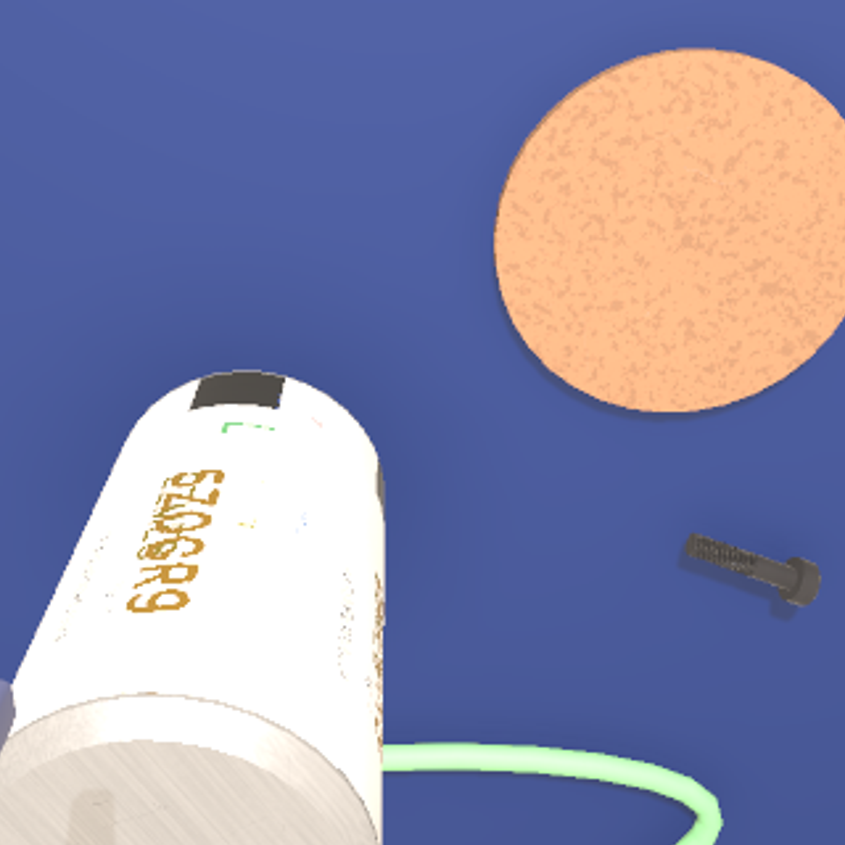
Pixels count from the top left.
Is the gripper currently to the right of the bolt, so that it must move left?
(a) Yes
(b) No
=> b
how far forward must the claw go to be level with the coaster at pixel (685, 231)
(a) 0.321 meters
(b) 0.115 meters
(c) 0.162 meters
(d) 0.228 meters
=> c
The bolt — how far ahead of the fingertips along the approach axis?
(a) 0.158 meters
(b) 0.410 meters
(c) 0.255 meters
=> a
In the left-right direction, how far is the coaster from the fingers?
(a) 0.051 meters to the left
(b) 0.051 meters to the right
=> b
How far back from the lens is the can?
(a) 0.168 meters
(b) 0.083 meters
=> a
Which way, and how far, should the hand shift sideways to be centered on the can?
(a) 0.041 meters to the left
(b) 0.041 meters to the right
=> a
